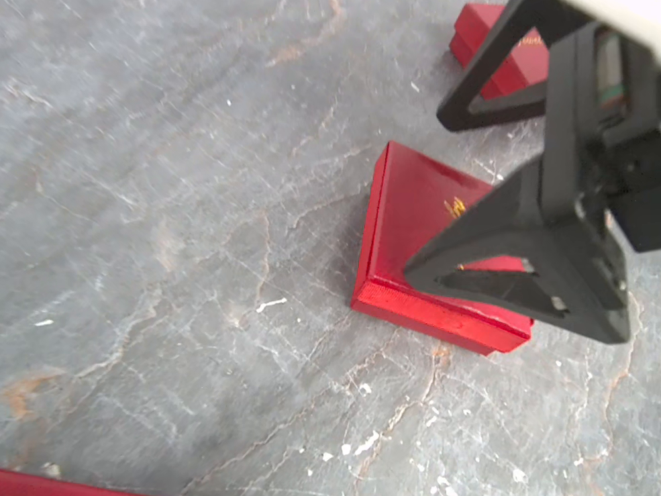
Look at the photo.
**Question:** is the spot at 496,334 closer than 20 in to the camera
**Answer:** yes

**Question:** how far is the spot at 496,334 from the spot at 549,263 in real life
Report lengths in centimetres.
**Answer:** approx 9.8 cm

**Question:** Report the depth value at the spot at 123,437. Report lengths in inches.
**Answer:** Around 6.7 in.

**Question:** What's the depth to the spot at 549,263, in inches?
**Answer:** Maybe 5.0 in.

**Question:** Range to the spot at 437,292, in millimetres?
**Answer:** About 186 mm.

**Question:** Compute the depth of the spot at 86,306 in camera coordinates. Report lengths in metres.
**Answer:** I'd say 0.190 m.

